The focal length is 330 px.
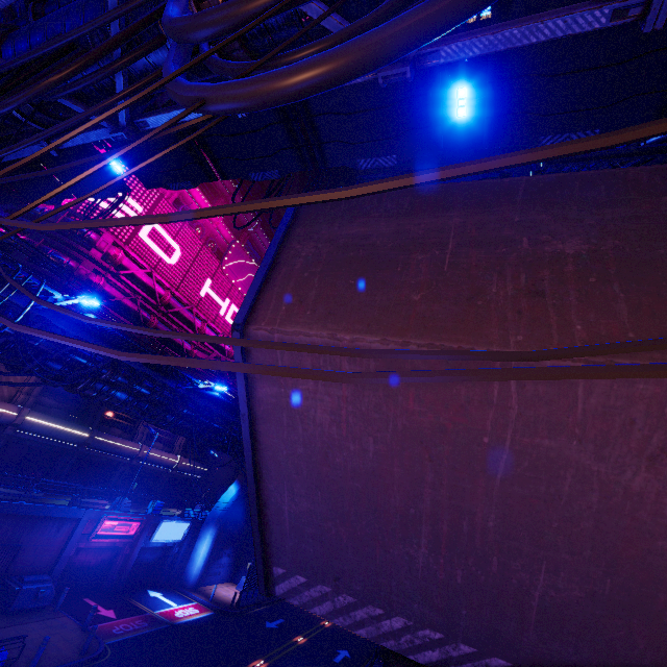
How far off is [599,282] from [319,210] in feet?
12.9

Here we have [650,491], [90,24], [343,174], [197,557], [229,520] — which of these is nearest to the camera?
[650,491]

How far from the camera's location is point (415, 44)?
2.04m

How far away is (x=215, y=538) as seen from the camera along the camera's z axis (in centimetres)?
2894

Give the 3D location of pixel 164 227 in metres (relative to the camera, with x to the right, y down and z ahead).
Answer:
(-14.70, -9.18, 28.95)

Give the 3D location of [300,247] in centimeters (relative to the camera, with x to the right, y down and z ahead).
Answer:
(-51, -133, 516)

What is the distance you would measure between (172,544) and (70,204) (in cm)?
3313

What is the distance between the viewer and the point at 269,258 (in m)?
5.14

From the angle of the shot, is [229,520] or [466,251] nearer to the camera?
[466,251]

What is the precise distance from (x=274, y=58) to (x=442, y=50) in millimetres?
2315

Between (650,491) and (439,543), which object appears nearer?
(650,491)

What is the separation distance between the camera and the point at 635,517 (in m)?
3.26

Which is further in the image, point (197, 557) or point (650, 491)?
point (197, 557)

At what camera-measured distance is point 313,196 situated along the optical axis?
1054 millimetres

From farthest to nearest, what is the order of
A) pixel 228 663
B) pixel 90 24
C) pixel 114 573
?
pixel 114 573, pixel 228 663, pixel 90 24

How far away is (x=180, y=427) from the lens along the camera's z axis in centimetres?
2134

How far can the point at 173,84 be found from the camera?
8.87 feet

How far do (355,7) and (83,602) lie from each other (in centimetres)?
3032

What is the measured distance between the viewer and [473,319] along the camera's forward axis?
3664 mm

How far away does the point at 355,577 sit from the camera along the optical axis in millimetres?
4969

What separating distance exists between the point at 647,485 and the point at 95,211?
103ft

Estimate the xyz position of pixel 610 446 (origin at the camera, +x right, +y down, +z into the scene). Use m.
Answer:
(2.65, 1.08, 3.19)

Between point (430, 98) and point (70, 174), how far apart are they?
16.6 metres
